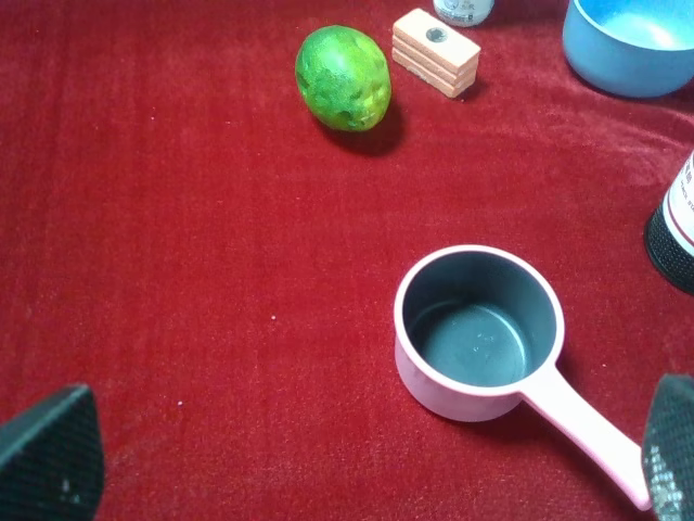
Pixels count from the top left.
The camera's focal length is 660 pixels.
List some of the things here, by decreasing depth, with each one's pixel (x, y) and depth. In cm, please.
wooden block: [402, 47], 50.6 cm
wooden block: [451, 90], 49.5 cm
wooden block: [435, 39], 49.2 cm
blue bowl: [622, 48], 46.2 cm
green fruit: [343, 78], 43.4 cm

